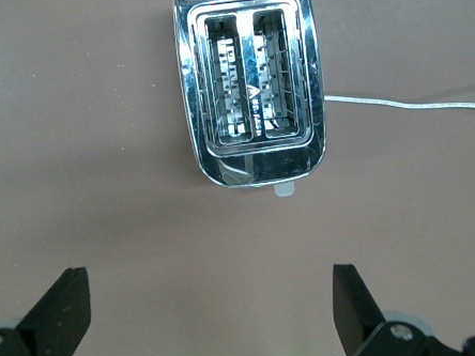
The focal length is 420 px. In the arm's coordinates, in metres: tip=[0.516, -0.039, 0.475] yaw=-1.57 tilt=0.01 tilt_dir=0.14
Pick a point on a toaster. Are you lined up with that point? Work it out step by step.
Toaster: at (250, 88)
Going straight down, the gripper lands at: (227, 146)
Error right in the picture ≈ 0.026 m
Error up in the picture ≈ 0.064 m
Picture right, in the arm's axes = (cos(yaw), sin(yaw)) = (cos(-1.57), sin(-1.57)) = (0.001, -1.000)
Picture up, in the arm's axes = (-sin(yaw), cos(yaw)) = (1.000, 0.001)
Move = error right × picture right + error up × picture up = 0.026 × (0.001, -1.000) + 0.064 × (1.000, 0.001) = (0.064, -0.026) m
Target = tip + move = (0.516, -0.039) + (0.064, -0.026) = (0.580, -0.065) m
Length of the move = √(0.064² + (-0.026)²) = 0.069 m
Lined up (within 0.02 m)? 0.069 ≥ 0.02, so no
